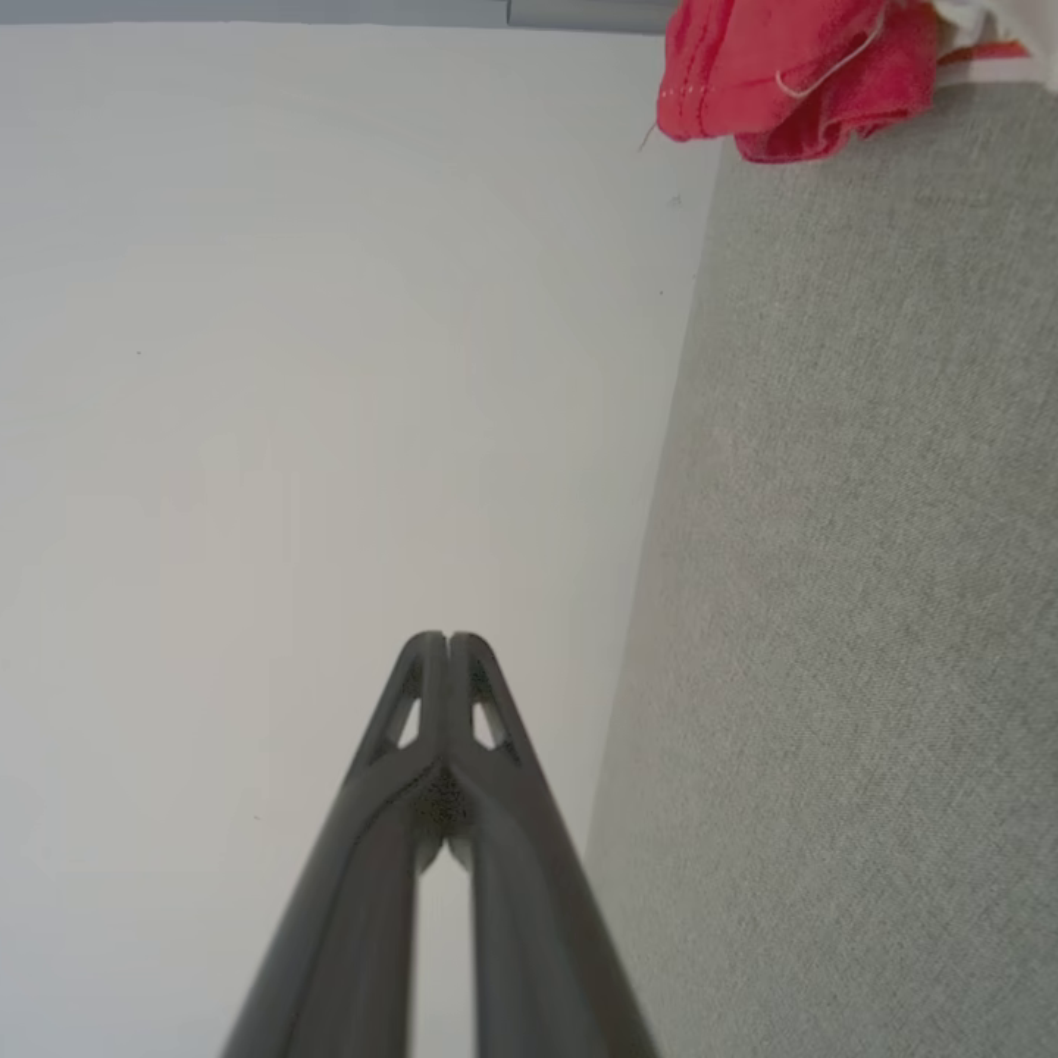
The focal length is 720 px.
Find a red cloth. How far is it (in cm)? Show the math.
Position in the image: (798, 75)
Edges: (663, 81), (933, 81)
Size in the image = 933 - 663 = 270 px
True size ≈ 6.4 cm
Distance = focal length · true size / size in the image = 720 · 6.4 / 270 = 17.1 cm
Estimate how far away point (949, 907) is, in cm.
17.0
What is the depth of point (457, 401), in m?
0.561
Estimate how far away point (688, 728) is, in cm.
33.4
